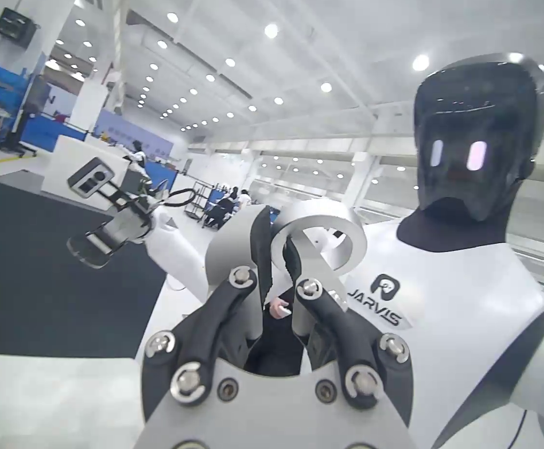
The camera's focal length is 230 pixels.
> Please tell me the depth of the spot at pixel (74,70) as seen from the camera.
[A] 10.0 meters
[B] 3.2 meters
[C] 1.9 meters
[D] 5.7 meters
D
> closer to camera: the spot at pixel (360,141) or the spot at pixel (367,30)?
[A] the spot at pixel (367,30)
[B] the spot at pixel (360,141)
A
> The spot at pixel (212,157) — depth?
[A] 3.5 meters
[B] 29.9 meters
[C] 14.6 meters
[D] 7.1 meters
D
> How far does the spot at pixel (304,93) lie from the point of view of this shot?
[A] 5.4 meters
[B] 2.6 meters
A
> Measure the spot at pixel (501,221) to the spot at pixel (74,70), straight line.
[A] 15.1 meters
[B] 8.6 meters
B
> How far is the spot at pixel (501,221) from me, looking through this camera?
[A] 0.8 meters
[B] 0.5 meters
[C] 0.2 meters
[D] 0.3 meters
D
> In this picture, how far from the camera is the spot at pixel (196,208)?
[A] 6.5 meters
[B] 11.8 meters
A
